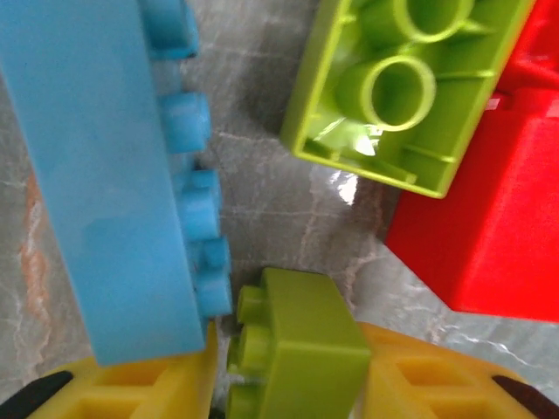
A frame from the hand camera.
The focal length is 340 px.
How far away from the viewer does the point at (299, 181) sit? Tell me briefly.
Close to 8.7 centimeters.
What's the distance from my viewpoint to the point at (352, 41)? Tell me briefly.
7.2 centimeters.
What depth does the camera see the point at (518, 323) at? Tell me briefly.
Roughly 11.2 centimeters.
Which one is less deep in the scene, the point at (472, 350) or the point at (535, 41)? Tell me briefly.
The point at (535, 41) is closer to the camera.
